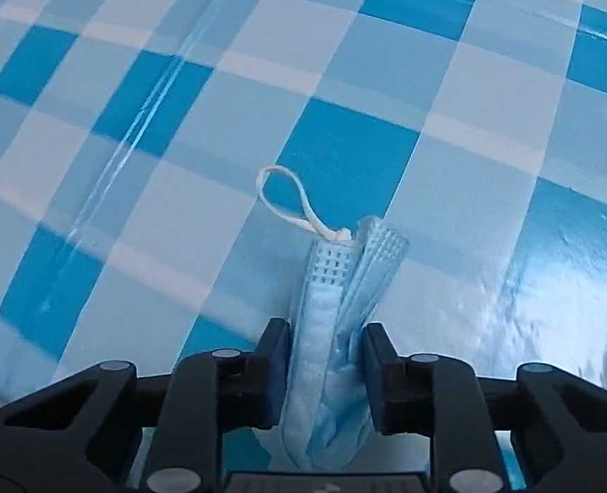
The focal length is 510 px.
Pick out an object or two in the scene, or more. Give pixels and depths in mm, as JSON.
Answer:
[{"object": "pleated blue face mask", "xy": [336, 334], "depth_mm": 138}, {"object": "checked tablecloth", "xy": [550, 86], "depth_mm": 217}]

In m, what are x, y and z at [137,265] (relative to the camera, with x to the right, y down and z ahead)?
(-0.078, 0.010, 0.232)

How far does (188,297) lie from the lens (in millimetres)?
223

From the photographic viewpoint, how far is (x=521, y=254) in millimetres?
201

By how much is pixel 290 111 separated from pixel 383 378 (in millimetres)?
165

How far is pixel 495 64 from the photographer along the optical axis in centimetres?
22.6

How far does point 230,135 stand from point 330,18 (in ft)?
0.27

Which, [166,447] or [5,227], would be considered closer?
[166,447]

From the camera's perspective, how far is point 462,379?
0.09 metres

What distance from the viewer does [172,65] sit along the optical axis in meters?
0.26

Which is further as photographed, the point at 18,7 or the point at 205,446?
the point at 18,7

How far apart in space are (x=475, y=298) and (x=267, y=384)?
0.409ft

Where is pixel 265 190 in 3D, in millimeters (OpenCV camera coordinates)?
(-17, -25, 230)

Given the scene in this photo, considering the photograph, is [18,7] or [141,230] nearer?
[141,230]

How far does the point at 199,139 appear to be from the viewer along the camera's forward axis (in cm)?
24.5

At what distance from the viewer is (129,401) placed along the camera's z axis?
8.8 cm

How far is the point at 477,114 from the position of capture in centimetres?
22.1

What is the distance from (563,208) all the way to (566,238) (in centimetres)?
1.4
